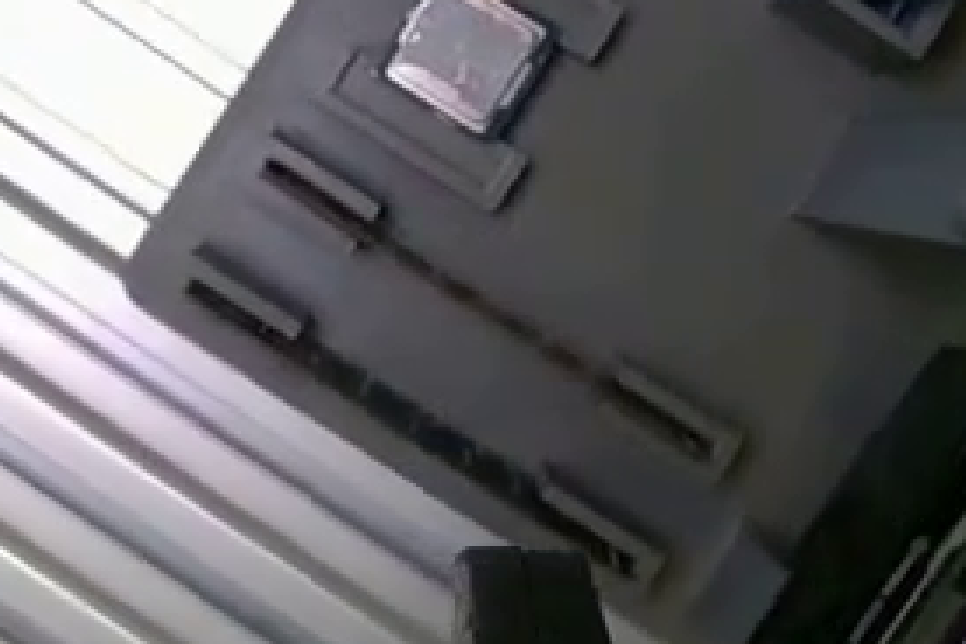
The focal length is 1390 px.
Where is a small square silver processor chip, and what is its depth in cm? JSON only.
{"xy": [467, 54], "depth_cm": 35.7}
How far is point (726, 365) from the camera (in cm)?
37.0
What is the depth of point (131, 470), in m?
0.376
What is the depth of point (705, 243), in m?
0.370
